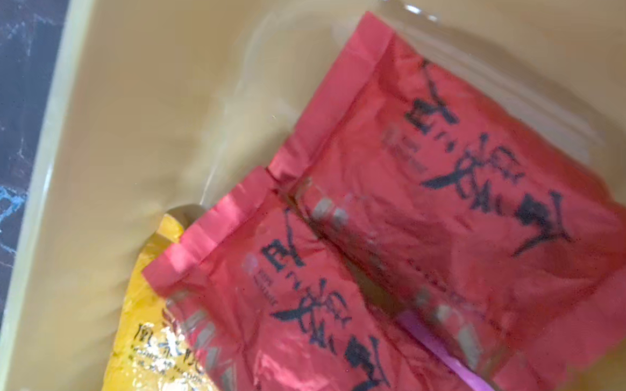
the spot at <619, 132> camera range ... 11.6 centimetres
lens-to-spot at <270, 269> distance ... 10.5 centimetres
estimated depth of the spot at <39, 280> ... 9.7 centimetres
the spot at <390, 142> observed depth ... 10.3 centimetres
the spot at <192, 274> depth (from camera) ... 11.4 centimetres
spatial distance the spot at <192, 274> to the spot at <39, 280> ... 4.5 centimetres
